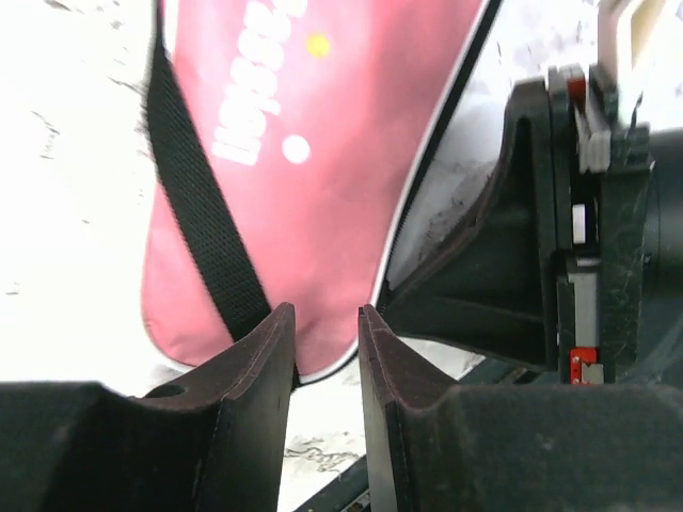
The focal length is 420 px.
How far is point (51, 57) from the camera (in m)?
0.16
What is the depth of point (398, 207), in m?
0.20
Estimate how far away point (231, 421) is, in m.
0.07
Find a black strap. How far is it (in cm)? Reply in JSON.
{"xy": [186, 176], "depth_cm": 17.2}
